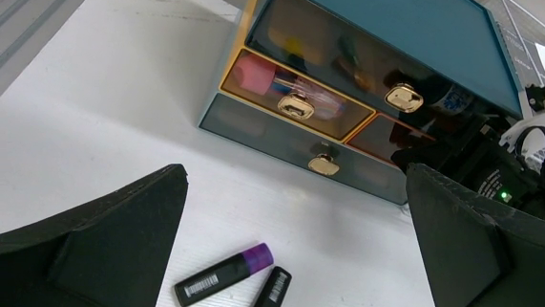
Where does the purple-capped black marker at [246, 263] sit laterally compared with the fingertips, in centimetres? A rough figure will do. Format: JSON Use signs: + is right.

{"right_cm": -6}

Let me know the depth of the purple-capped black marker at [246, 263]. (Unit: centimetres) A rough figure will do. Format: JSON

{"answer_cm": 39}

